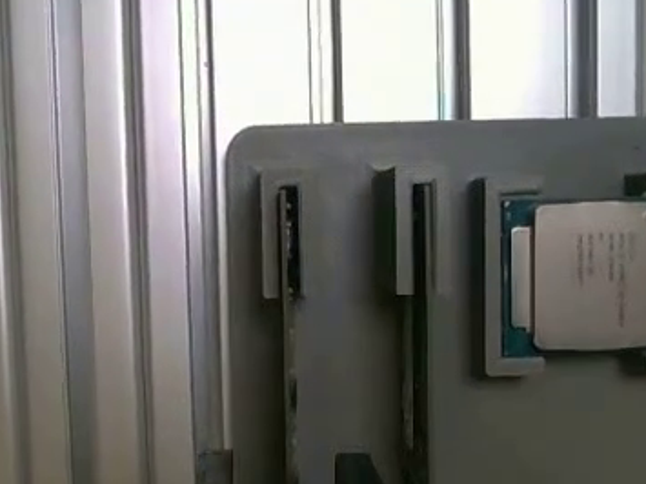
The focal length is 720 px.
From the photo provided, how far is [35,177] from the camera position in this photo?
0.215 m

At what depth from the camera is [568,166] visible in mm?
228

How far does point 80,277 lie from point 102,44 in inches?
2.86

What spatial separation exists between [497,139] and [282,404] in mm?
103

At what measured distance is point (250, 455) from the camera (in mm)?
220

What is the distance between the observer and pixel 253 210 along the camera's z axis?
21.7cm

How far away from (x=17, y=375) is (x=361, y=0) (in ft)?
0.521

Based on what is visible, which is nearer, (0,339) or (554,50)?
(0,339)

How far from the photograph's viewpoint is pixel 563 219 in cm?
21.3

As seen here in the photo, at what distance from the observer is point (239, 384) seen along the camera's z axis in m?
0.219

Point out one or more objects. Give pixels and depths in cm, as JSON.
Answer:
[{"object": "grey holder", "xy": [554, 466], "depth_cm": 22.8}]

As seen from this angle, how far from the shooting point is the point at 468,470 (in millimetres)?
224

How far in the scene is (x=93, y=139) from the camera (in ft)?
0.712

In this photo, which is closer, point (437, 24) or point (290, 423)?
point (290, 423)

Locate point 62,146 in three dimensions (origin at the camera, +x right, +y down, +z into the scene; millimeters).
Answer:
(-81, -30, 217)

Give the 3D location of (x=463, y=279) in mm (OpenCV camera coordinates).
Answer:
(41, 11, 223)
